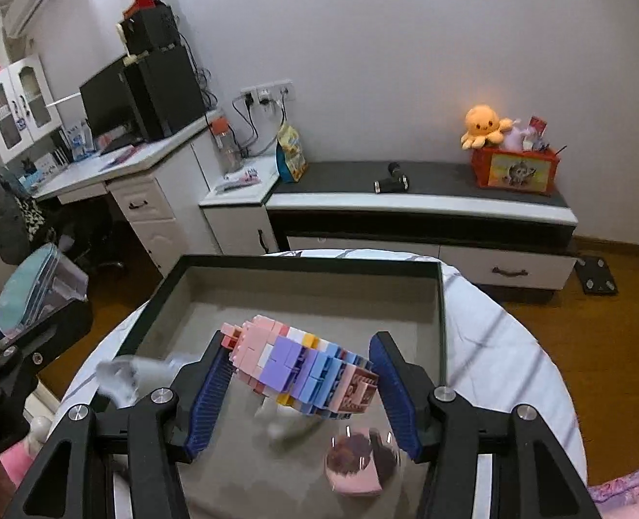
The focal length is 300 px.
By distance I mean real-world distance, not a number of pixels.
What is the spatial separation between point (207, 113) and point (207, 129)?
98mm

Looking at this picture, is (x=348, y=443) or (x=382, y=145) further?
(x=382, y=145)

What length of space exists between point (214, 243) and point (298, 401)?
1.304m

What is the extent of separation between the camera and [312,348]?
8.5 cm

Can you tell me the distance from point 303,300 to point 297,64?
1107mm

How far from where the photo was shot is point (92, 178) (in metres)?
0.978

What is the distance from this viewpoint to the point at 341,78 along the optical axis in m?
1.041

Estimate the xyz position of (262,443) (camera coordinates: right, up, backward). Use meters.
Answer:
(-0.044, -0.149, -0.206)

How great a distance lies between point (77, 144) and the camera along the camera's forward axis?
149.4cm

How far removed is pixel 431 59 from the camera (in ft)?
2.925

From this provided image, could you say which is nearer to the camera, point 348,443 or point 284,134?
point 348,443

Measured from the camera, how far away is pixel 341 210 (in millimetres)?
1026

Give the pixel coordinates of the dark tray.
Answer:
(437, 314)

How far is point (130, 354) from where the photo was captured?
0.788ft

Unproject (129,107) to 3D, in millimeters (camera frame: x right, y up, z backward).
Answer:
(-934, 766, -1130)

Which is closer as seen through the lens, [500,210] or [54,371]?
[500,210]

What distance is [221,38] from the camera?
991 millimetres

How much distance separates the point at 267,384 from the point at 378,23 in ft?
3.993
